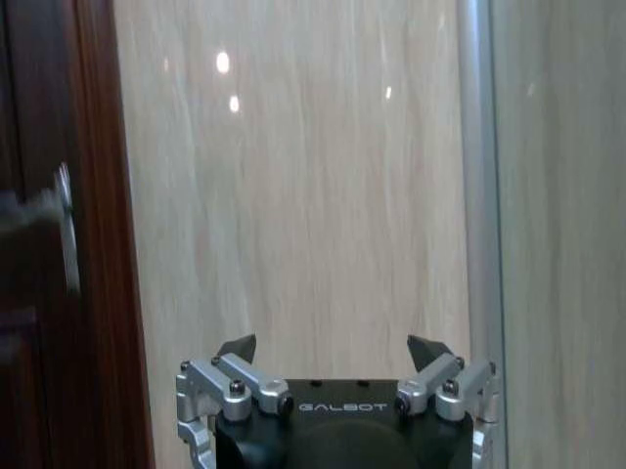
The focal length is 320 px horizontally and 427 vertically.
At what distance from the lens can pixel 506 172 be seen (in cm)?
53.0

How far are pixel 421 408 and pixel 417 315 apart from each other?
1.396 feet

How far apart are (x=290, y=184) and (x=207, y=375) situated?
387 millimetres

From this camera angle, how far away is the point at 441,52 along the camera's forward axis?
52.6 cm

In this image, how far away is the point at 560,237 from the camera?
1.765 ft

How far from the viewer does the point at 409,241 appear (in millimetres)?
534

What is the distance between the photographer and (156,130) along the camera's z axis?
0.501 metres

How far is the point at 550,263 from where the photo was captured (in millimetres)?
539

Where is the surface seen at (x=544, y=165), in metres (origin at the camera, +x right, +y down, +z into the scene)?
(0.385, -0.094, 0.533)

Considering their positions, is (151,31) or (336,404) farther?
(151,31)

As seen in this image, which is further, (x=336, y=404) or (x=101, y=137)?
(x=101, y=137)

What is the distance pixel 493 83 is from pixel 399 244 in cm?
25.3

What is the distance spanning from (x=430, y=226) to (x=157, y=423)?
515mm

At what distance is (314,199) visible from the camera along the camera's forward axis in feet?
1.714

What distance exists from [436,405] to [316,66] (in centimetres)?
46.6

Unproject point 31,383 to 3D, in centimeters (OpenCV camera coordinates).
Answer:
(-48.0, 18.2, 53.0)

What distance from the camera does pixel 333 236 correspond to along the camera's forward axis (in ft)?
1.731

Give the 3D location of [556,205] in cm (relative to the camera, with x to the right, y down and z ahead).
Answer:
(40.8, -4.3, 53.7)

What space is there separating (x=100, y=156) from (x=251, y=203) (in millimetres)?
233

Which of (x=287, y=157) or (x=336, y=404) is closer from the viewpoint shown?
(x=336, y=404)

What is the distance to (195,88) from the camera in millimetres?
502
